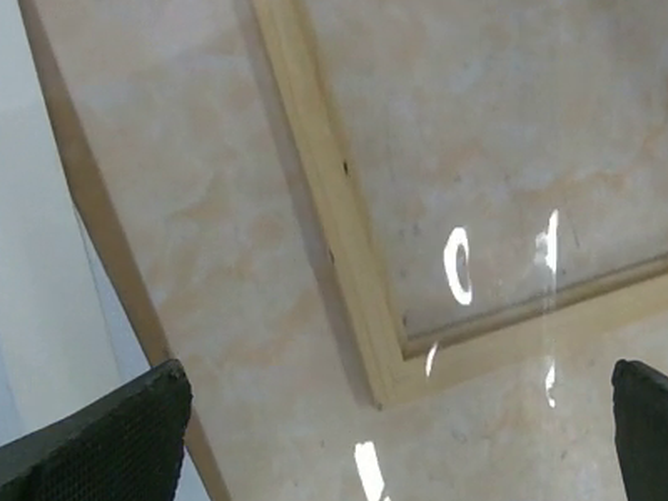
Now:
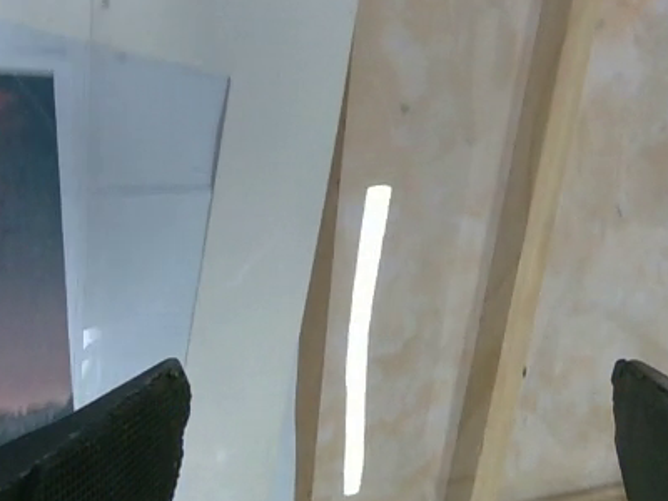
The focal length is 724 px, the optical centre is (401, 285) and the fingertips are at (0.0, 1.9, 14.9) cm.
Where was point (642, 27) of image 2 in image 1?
out of view
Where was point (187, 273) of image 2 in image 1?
out of view
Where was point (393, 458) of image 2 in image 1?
[255, 301]
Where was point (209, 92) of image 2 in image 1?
out of view
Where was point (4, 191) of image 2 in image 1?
out of view
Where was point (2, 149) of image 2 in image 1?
out of view
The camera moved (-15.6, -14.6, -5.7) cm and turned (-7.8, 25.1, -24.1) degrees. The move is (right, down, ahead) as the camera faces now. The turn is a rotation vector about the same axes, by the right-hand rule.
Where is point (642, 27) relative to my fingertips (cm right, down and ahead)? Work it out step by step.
Match in image 1: out of view, so can't triangulate
Depth by eye ≈ 30.9 cm
Right of the camera = (x − centre x) × depth / focal length = (642 − 401) × 30.9 / 724 = 10.3 cm
Down from the camera = (y − centre y) × depth / focal length = (27 − 285) × 30.9 / 724 = -11.0 cm
From the fingertips = (right, down, depth) − fingertips = (10.3, -11.0, 30.9) − (0.0, 1.9, 14.9) = (10.3, -12.9, 16.0) cm
If I closed now, would that point be between the fingertips? no
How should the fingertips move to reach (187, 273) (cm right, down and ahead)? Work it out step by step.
Match in image 1: out of view, so can't triangulate
Depth by eye ≈ 21.7 cm
Right of the camera = (x − centre x) × depth / focal length = (187 − 401) × 21.7 / 724 = -6.4 cm
Down from the camera = (y − centre y) × depth / focal length = (273 − 285) × 21.7 / 724 = -0.4 cm
From the fingertips = (right, down, depth) − fingertips = (-6.4, -0.4, 21.7) − (0.0, 1.9, 14.9) = (-6.4, -2.3, 6.8) cm
If I closed now, would that point be between the fingertips? no
